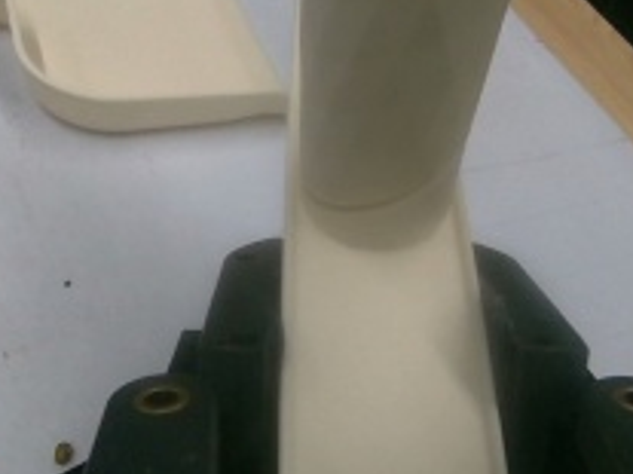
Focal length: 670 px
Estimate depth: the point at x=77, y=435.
7.2 in
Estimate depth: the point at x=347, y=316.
3.6 in
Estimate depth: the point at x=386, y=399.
3.3 in
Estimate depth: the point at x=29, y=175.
9.2 in
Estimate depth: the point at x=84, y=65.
10.8 in
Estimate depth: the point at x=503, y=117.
12.6 in
